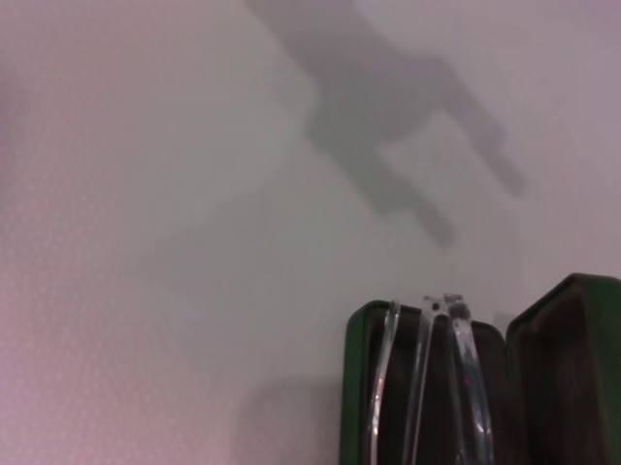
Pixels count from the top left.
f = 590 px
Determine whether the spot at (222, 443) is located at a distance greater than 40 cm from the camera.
No

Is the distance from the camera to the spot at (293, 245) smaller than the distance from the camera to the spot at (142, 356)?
No

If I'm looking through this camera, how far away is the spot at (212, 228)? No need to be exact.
Approximately 23 cm

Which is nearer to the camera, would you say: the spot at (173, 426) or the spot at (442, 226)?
The spot at (173, 426)

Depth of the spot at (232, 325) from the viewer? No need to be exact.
Approximately 22 cm

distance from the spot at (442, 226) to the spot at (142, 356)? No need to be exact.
Approximately 15 cm

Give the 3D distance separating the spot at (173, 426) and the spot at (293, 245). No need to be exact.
Approximately 8 cm

